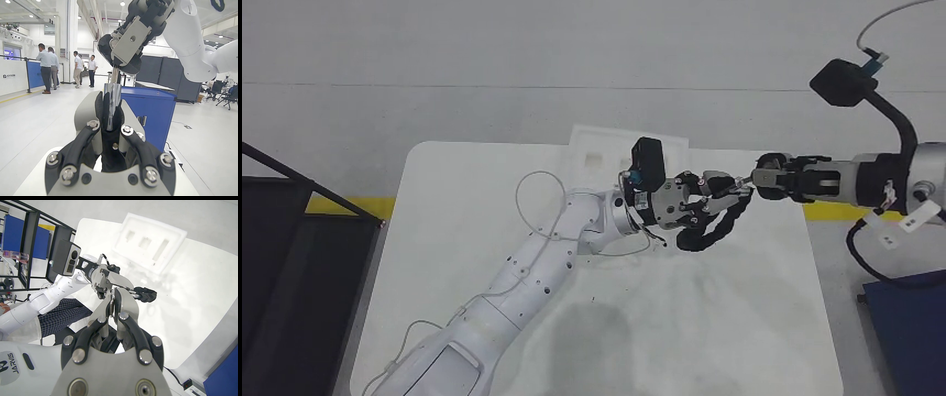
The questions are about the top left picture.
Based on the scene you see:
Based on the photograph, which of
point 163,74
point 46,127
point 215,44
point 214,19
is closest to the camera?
point 46,127

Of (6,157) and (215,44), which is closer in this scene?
(6,157)

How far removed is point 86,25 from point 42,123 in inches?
265.97

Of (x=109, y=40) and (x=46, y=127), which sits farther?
(x=46, y=127)

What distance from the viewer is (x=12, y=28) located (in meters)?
4.87

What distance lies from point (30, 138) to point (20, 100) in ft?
6.80

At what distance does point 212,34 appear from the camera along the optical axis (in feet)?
19.21

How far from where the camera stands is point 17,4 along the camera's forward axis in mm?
4086

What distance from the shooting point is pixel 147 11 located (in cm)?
11.6

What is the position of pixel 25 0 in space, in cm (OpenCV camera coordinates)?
(-380.9, -405.7, 391.2)

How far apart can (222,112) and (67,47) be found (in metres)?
6.48

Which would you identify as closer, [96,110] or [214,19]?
[96,110]

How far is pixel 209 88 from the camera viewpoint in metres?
5.07

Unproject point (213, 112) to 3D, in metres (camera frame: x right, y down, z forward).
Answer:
(2.959, 0.460, 3.463)

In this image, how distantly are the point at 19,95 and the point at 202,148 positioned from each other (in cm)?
483.6

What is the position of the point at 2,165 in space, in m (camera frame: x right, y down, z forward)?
(-1.163, 0.676, 0.890)

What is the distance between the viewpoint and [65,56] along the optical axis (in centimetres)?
499.3

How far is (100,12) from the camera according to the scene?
600.4cm

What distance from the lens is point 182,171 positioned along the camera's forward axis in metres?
0.45

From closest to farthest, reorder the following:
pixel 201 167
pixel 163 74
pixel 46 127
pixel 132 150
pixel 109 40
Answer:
pixel 132 150
pixel 109 40
pixel 201 167
pixel 46 127
pixel 163 74

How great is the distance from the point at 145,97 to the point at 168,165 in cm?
99.1

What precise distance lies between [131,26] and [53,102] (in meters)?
3.28

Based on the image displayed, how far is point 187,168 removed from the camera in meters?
1.28
